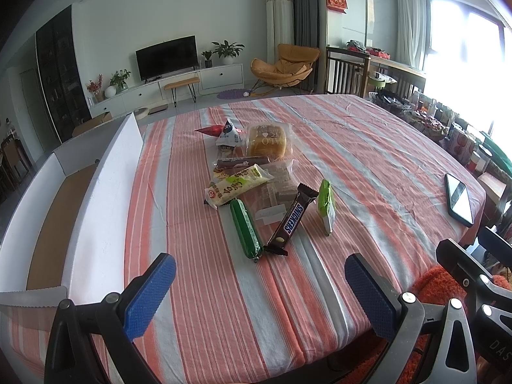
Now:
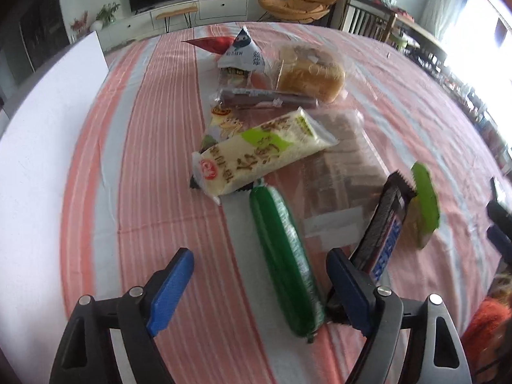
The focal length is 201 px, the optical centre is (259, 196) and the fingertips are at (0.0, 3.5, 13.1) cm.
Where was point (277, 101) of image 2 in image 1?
[245, 162]
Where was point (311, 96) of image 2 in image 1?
[265, 156]
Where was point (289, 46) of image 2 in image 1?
[255, 127]
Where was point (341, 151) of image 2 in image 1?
[275, 181]
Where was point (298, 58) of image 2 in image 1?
[257, 135]
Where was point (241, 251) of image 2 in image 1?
[226, 229]
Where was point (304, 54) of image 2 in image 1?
[261, 132]
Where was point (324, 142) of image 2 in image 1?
[265, 178]
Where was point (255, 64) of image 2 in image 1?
[236, 142]
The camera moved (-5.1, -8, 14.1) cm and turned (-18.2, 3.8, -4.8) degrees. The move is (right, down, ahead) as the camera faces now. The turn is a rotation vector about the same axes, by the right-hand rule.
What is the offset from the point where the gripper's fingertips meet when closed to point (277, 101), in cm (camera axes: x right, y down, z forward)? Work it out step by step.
Same point in image 1: (245, 162)
Lens distortion: small
Corrected for the turn = (245, 162) rotated by (18.2, -3.8, 4.8) degrees = (235, 88)
Shift in x = 235 - 277 = -42 px
Pixels from centre = 235 - 259 = -24 px
Depth = (focal length · move right - pixels from centre · move ahead) / shift = (201 · (-5.1) - (-24) · 14.1) / (-42) = (-1025.1 - (-338.4)) / (-42) = -686.7 / (-42) = 16.4 cm
Right of the camera ≈ 1.7 cm
Down from the camera ≈ -8.4 cm
Offset = (right, down, depth) - fingertips = (1.7, -8.4, 16.4) - (0.0, 3.5, 13.1) = (1.7, -11.9, 3.3) cm
Is that point where the fingertips would close? no
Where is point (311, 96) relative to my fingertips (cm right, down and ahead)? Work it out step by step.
Same point in image 1: (265, 156)
Lens distortion: too large to triangulate
Estimated depth ≈ 17.4 cm
Right of the camera ≈ 5.1 cm
Down from the camera ≈ -9.8 cm
Offset = (right, down, depth) - fingertips = (5.1, -9.8, 17.4) - (0.0, 3.5, 13.1) = (5.1, -13.3, 4.3) cm
Is that point where the fingertips would close? no
